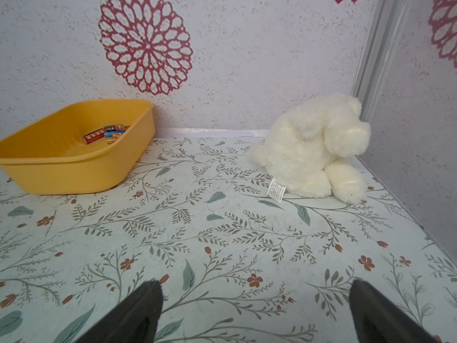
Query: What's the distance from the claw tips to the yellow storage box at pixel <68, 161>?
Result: 12.1in away.
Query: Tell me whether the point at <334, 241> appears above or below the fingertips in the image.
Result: The point at <334, 241> appears above the fingertips in the image.
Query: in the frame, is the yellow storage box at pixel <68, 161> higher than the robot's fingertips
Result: Yes.
